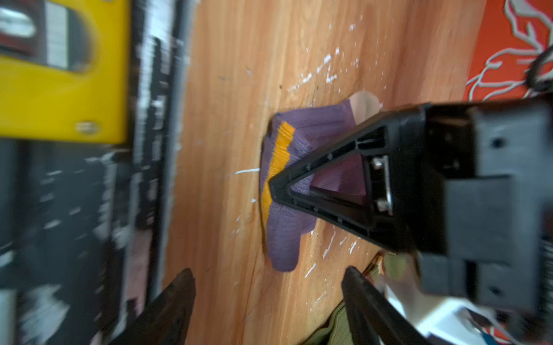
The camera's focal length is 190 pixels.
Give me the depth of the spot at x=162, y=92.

Looks like 10.0 cm.

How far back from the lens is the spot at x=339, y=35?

Its depth is about 17.3 cm.

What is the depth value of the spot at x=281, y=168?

Approximately 12.8 cm.

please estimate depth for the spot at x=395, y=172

About 8.6 cm.

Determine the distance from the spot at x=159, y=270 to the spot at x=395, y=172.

It's about 13.3 cm.

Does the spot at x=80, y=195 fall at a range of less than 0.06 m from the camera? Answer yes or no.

no

